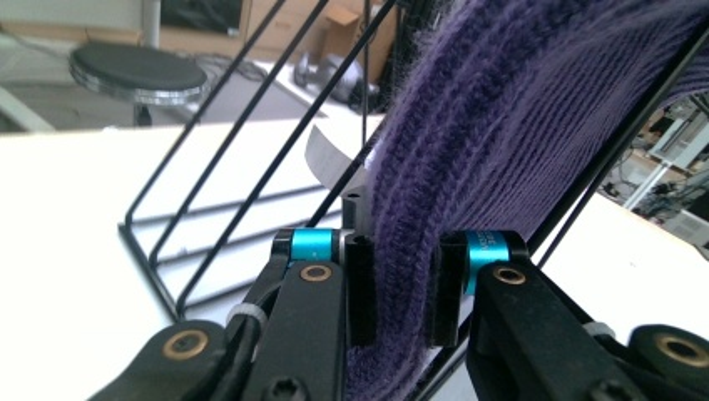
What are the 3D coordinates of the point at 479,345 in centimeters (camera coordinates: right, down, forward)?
(2.5, 3.0, 7.4)

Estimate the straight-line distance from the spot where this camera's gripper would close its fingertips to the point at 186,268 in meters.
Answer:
0.121

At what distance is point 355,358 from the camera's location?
9.5 centimetres

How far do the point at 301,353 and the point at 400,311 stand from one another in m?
0.040

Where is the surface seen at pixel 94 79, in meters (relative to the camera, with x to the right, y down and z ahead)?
(-0.615, -0.285, 0.850)

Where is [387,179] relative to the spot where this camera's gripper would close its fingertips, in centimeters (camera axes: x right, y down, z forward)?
(-0.2, -1.2, -3.1)

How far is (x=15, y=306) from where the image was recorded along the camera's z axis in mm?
143

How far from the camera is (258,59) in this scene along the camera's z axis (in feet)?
9.269

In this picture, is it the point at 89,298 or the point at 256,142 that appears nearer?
the point at 89,298

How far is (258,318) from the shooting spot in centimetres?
6.8

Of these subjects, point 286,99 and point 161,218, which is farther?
point 286,99

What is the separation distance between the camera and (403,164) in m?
0.080

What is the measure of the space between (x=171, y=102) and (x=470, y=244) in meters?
1.011

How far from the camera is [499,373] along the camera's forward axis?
0.221 feet

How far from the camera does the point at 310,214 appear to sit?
25.4 cm

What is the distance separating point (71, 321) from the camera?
0.145m

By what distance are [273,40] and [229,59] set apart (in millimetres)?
398

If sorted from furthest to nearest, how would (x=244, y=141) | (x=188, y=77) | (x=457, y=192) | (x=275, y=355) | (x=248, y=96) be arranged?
1. (x=248, y=96)
2. (x=188, y=77)
3. (x=244, y=141)
4. (x=457, y=192)
5. (x=275, y=355)

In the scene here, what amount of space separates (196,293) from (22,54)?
2.251m

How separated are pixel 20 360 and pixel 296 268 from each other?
127mm

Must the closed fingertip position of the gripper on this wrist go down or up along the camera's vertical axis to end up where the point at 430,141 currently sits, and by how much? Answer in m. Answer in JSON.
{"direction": "up", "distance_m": 0.020}

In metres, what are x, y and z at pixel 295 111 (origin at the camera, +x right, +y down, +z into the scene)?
(-0.373, -0.556, 2.267)

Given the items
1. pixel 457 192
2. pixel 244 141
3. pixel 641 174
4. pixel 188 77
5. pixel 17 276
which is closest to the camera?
pixel 457 192

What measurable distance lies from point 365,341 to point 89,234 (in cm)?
16.5

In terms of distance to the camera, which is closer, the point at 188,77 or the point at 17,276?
the point at 17,276

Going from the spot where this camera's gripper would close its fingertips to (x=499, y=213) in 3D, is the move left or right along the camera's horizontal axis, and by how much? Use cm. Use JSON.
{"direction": "right", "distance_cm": 3.2}

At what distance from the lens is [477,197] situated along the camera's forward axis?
93mm
